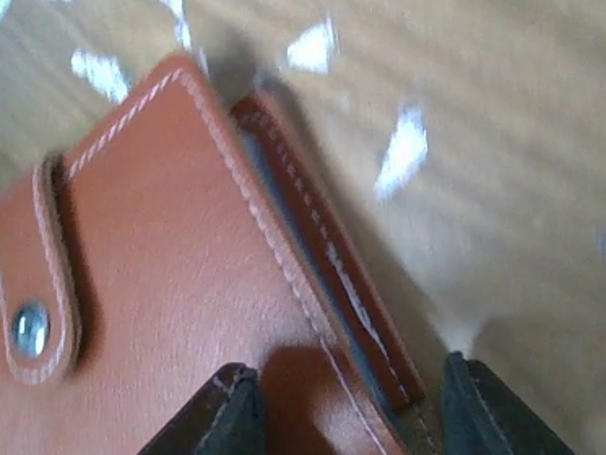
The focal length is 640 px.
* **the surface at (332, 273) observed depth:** 10.5 cm
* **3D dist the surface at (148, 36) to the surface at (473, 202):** 7.3 cm
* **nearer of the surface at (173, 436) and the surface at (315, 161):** the surface at (173, 436)
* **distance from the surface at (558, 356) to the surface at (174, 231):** 6.3 cm
